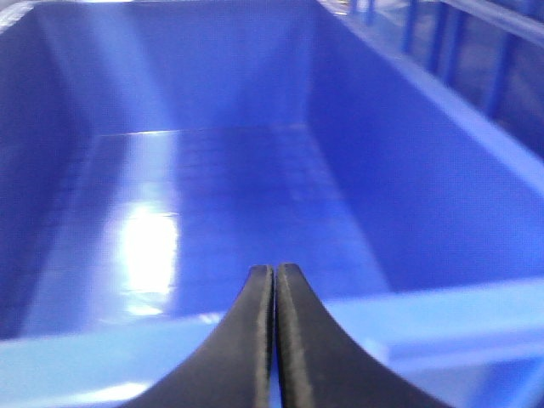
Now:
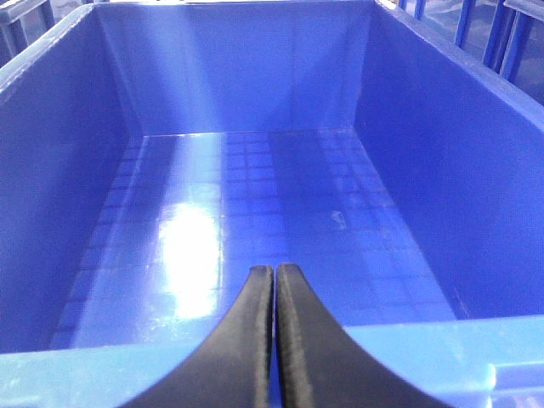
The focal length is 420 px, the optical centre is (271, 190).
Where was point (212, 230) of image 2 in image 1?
[165, 228]
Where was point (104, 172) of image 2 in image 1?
[51, 174]
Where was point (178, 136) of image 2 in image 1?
[130, 135]
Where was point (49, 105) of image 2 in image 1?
out of view
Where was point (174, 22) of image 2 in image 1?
[120, 20]
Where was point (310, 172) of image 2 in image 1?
[262, 168]
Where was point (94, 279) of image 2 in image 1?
[41, 282]
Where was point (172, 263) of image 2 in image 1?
[122, 262]
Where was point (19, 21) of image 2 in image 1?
out of view
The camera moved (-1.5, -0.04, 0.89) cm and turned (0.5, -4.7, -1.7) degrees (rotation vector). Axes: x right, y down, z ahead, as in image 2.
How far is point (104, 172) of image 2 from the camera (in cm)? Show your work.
Same point in image 1: (51, 174)
Lens distortion: small
Corrected for the turn = (51, 174) rotated by (-0.5, 4.7, 1.7) degrees = (94, 172)
Shift in x = 94 - 104 = -10 px
Pixels from centre = 94 - 271 = -177 px
Depth = (focal length * move right - pixels from centre * move ahead) / shift = (420 * (-1.5) - (-177) * 0.89) / (-10) = (-630 - (-157.53)) / (-10) = -472.47 / (-10) = 47.2 cm
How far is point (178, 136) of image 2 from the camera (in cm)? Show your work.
Same point in image 1: (130, 135)
Lens distortion: small
Corrected for the turn = (130, 135) rotated by (-0.5, 4.7, 1.7) degrees = (169, 136)
Shift in x = 169 - 178 = -9 px, too small to triangulate
Estimated depth ~ 57.9 cm
